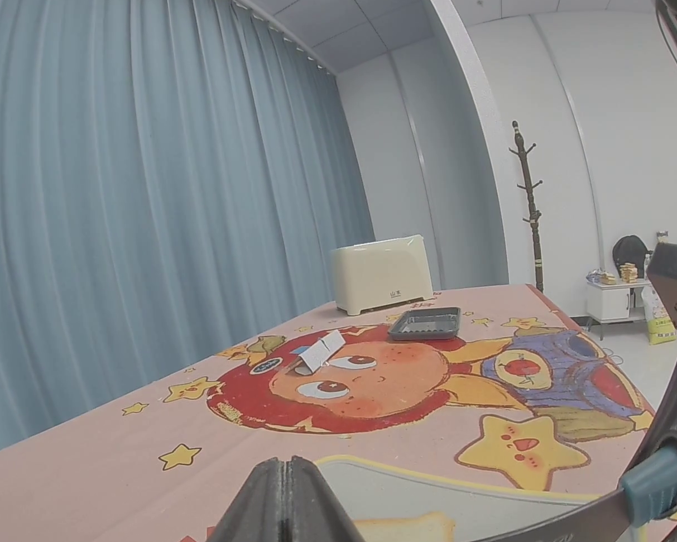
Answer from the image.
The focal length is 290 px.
Q: Find the depth of pixel 103,330. Answer in inches.
A: Approx. 28 inches.
Q: Find the depth of pixel 177,67. Answer in inches.
A: Approx. 44 inches.
Q: Find the depth of pixel 224,115. Answer in inches.
A: Approx. 53 inches.
Q: Find the depth of pixel 136,502. Answer in inches.
A: Approx. 5 inches.
Q: Find the depth of pixel 335,337. Answer in inches.
A: Approx. 17 inches.
Q: Find the depth of pixel 292,259. Answer in inches.
A: Approx. 66 inches.
Q: Tell me the distance from the viewpoint to pixel 361,383. Answer in inches.
A: Approx. 12 inches.
